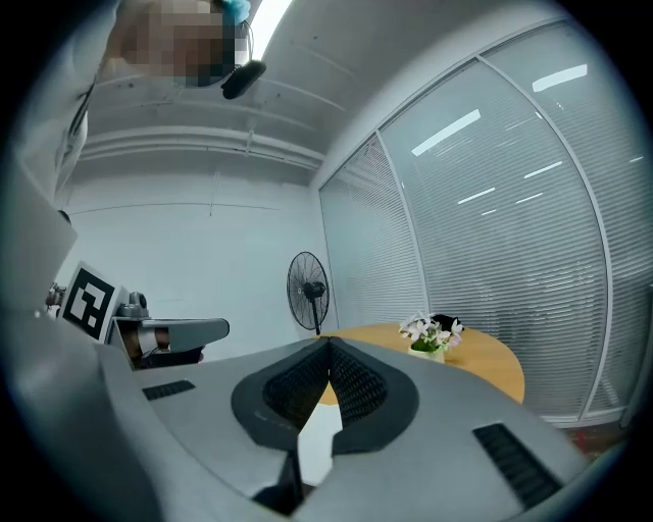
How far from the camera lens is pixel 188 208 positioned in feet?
4.510

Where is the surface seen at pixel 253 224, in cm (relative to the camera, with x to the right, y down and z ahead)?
(-91.2, -42.7, 174.9)

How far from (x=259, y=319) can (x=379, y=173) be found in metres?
1.895

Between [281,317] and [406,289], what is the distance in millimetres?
1348

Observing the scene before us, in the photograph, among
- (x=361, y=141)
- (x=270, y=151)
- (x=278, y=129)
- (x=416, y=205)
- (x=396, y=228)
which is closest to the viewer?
(x=416, y=205)

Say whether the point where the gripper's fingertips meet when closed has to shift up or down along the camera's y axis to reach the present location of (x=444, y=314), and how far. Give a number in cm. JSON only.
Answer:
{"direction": "down", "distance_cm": 29.7}

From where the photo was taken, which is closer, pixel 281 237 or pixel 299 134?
pixel 281 237

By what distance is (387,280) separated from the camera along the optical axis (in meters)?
1.205

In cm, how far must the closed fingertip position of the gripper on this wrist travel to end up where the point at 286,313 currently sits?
176.0

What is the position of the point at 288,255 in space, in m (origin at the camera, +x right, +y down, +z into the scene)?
(-0.497, -0.054, 1.876)

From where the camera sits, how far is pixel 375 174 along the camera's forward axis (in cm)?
126.4

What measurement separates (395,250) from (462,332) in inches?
28.84

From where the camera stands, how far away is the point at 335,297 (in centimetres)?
181.2

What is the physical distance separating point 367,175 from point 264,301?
169.7cm

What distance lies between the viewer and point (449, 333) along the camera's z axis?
0.359 m

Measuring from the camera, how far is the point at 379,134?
117.2 centimetres

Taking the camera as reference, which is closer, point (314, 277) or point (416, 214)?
point (416, 214)

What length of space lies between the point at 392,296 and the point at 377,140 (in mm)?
1433

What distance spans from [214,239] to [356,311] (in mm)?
1728

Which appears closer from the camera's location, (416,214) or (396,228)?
(416,214)

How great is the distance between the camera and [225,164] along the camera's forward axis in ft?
5.583

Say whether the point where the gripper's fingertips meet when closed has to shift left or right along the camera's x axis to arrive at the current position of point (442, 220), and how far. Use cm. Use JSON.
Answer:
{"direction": "right", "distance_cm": 73.1}

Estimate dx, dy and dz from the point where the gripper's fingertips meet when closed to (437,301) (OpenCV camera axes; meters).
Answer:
(0.715, 0.218, 0.755)

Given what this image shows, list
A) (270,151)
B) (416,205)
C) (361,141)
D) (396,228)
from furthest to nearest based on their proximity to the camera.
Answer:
(270,151)
(361,141)
(396,228)
(416,205)

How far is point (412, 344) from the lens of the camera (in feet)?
1.476

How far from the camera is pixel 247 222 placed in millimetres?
1715

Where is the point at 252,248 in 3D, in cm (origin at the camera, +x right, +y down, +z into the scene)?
(-88.1, -13.4, 168.5)
